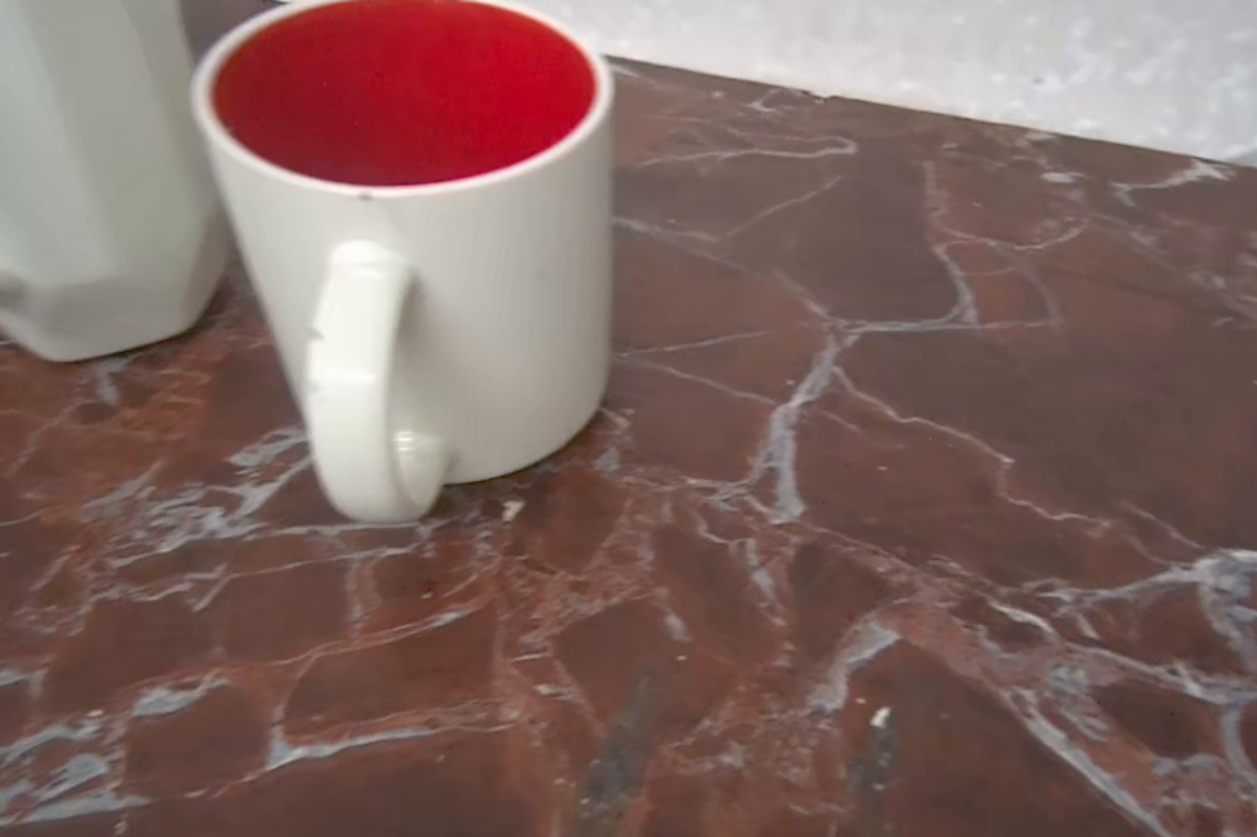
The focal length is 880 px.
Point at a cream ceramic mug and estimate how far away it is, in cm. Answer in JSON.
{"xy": [405, 119], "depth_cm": 22.6}
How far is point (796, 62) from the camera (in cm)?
40.8
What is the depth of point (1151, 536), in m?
0.237
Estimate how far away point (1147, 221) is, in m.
0.336
